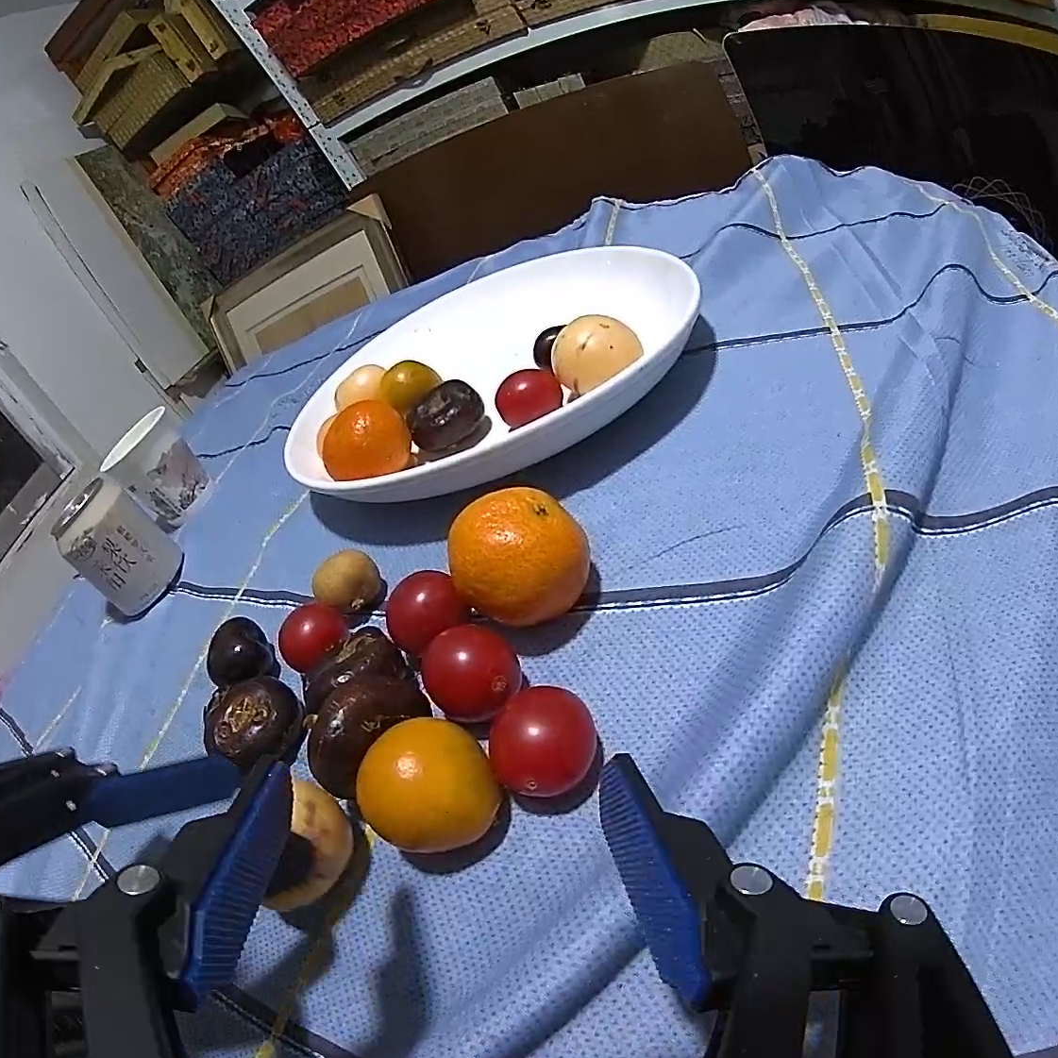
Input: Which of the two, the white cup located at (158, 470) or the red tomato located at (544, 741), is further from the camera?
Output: The white cup
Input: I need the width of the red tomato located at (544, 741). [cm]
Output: Roughly 2.9 centimeters
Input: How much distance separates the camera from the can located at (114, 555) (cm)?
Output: Roughly 34.3 centimeters
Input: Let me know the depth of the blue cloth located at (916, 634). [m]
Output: Roughly 0.125 meters
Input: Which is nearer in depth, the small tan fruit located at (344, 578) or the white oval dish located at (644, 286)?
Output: The small tan fruit
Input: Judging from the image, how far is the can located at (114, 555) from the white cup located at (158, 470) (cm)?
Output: Roughly 9.9 centimeters
